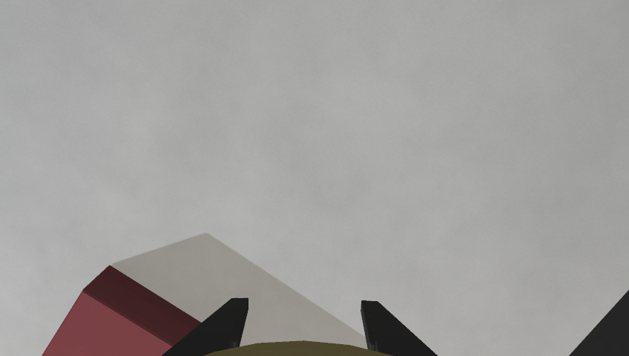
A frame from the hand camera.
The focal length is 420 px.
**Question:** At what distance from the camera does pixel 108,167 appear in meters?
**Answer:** 0.220

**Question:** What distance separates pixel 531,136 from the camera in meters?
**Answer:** 0.203

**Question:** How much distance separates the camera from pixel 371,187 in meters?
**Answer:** 0.215

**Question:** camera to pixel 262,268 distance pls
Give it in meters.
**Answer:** 0.231

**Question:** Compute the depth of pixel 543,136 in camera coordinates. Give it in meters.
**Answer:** 0.203

